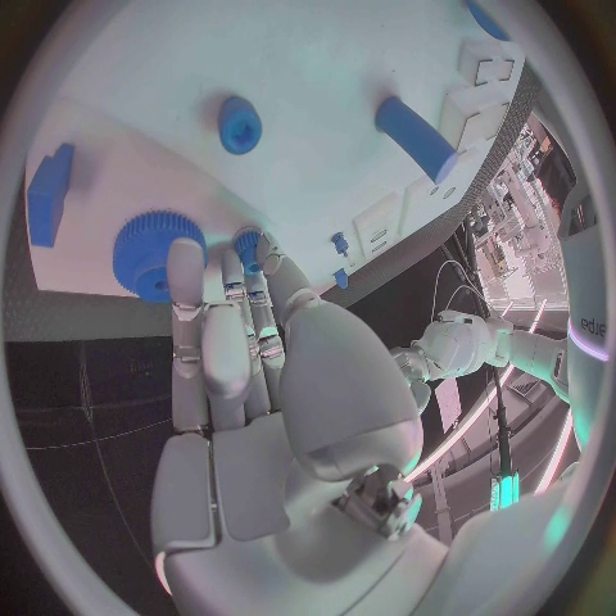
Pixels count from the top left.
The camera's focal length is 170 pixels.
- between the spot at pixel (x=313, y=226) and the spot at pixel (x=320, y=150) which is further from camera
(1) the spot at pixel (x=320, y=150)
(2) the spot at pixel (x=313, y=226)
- 2
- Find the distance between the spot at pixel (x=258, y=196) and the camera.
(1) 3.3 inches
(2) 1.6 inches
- 1
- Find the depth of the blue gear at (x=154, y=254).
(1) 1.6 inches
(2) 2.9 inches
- 2
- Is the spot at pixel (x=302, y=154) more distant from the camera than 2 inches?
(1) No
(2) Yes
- 2
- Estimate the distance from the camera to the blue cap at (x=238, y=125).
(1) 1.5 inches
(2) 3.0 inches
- 1
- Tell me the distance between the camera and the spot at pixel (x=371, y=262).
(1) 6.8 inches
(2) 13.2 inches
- 2
